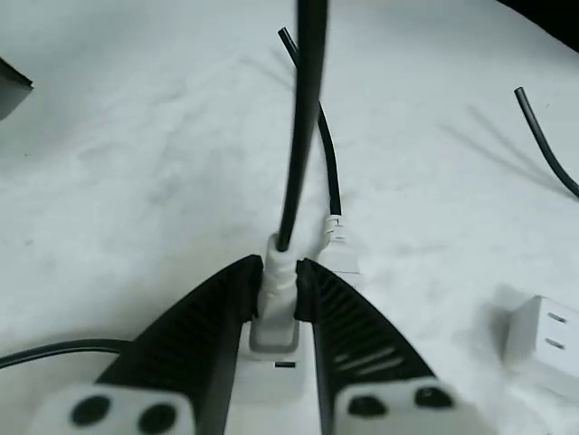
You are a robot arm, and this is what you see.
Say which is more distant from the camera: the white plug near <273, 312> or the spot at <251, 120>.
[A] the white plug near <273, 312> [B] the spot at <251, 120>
B
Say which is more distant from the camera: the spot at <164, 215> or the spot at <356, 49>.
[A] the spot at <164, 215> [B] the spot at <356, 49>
B
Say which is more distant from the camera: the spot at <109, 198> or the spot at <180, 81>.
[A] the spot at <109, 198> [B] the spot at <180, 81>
B
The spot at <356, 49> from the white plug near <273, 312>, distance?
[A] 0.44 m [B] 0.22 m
B
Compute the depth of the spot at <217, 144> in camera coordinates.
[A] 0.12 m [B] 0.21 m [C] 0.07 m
B
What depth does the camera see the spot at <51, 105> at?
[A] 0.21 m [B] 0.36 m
A
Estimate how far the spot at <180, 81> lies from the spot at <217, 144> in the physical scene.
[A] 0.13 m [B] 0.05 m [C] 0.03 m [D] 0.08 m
B
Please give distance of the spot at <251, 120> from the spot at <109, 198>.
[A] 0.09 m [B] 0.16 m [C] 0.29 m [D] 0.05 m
A
